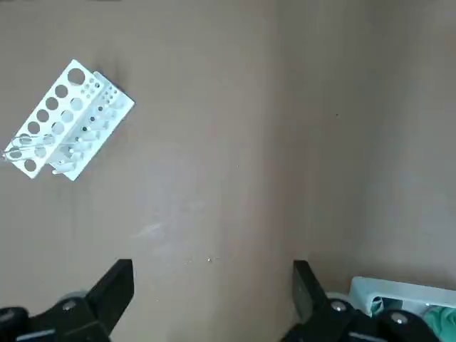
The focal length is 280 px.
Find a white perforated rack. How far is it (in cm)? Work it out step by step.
Position in the image: (80, 112)
Edge pixels: (29, 176), (106, 78)
Size in pixels = sqrt((106 - 29)^2 + (176 - 78)^2) = 125 px
True size: about 23.9 cm
Distance from the camera = focal length * true size / size in pixels = 280 * 23.9 / 125 = 53.5 cm
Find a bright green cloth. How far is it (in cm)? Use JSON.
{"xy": [440, 318], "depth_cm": 61.6}
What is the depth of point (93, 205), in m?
0.614
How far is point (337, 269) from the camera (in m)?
0.637
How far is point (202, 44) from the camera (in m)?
0.568
